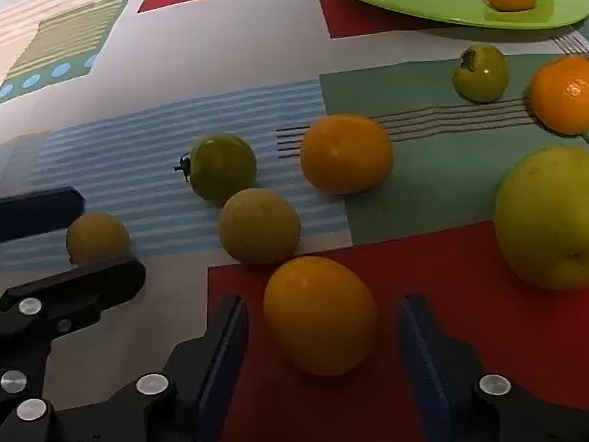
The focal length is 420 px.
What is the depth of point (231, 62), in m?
0.246
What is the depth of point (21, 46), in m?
0.323
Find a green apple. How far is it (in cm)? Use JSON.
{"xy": [562, 205], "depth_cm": 11.1}
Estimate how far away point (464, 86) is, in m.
0.198
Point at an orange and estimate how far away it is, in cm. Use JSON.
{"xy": [344, 149], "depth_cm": 15.7}
